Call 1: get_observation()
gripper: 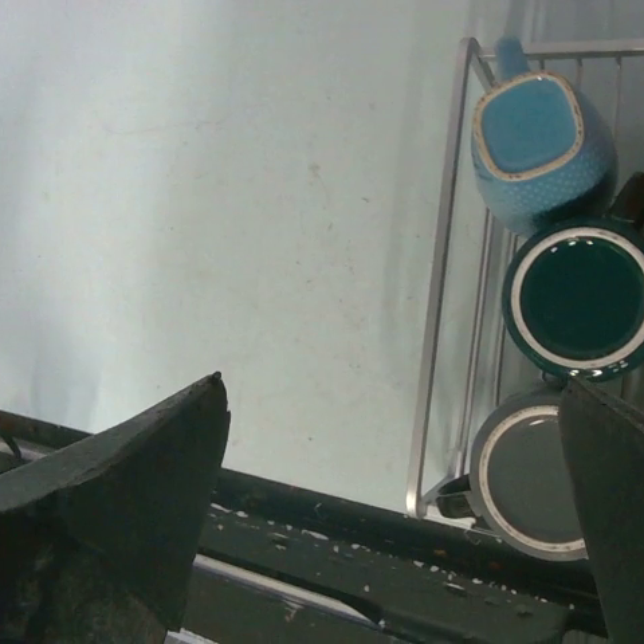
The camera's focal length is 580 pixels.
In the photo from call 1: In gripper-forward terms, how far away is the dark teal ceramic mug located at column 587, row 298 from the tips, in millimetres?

104 millimetres.

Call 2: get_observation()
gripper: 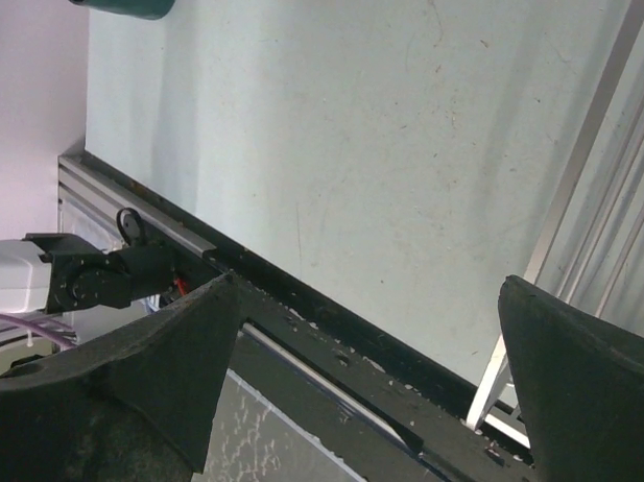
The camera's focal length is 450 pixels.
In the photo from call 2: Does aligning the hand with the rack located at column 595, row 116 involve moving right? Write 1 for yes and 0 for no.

1

